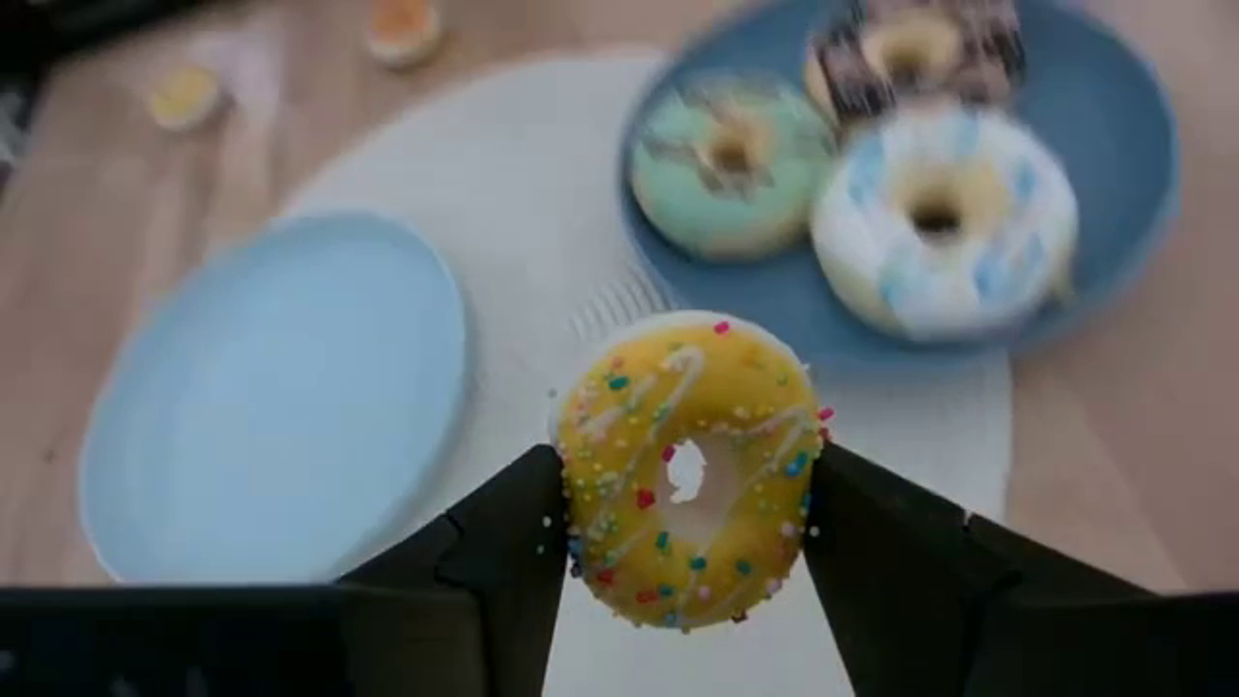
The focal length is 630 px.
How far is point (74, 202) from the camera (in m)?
0.417
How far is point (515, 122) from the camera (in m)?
0.339
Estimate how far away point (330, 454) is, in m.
0.267
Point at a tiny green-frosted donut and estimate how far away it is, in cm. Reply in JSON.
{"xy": [732, 146], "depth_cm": 24.3}
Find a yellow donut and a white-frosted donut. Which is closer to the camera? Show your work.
Yellow donut: at (694, 378), depth: about 8.8 cm
White-frosted donut: at (943, 215), depth: about 21.1 cm
Compare the depths: 8.8 < 21.1
Closer: yellow donut
